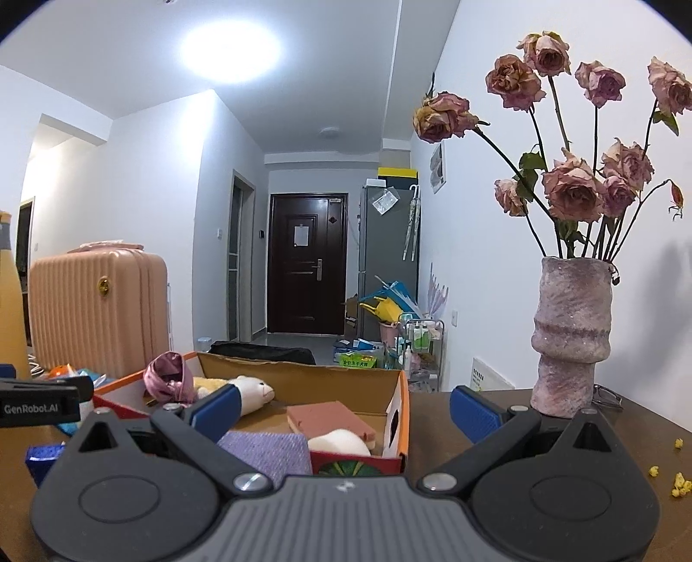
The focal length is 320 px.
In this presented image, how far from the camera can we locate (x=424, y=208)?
8.684ft

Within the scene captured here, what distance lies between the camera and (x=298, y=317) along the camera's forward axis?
477.2 centimetres

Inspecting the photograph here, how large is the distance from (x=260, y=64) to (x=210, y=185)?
1.232 m

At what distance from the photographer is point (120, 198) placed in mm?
2437

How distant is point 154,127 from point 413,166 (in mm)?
2748

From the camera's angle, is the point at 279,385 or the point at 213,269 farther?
the point at 213,269

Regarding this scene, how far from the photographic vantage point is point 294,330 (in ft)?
15.754

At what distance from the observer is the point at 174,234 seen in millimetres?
2480

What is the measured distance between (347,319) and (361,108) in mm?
2626

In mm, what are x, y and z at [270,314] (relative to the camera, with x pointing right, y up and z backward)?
(-1152, -35, -4786)

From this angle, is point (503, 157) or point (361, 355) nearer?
point (503, 157)

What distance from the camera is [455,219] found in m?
1.753

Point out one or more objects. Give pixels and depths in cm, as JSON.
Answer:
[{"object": "pink sponge", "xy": [333, 419], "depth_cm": 35.0}, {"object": "yellow-white plush toy", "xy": [253, 391], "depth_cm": 40.6}, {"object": "pink satin scrunchie", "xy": [167, 374], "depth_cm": 34.1}, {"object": "pink ribbed case", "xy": [95, 311], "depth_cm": 40.0}, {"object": "purple cloth", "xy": [268, 450], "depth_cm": 15.7}, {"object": "orange-rimmed cardboard box", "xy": [402, 415], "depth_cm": 28.4}]

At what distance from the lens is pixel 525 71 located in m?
0.259

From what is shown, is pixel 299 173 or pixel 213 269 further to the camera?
pixel 299 173

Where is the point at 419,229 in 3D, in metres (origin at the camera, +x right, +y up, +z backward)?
(0.672, 0.769, -2.877)

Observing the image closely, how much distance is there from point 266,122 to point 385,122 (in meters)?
1.376

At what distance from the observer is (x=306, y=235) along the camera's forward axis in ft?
15.150
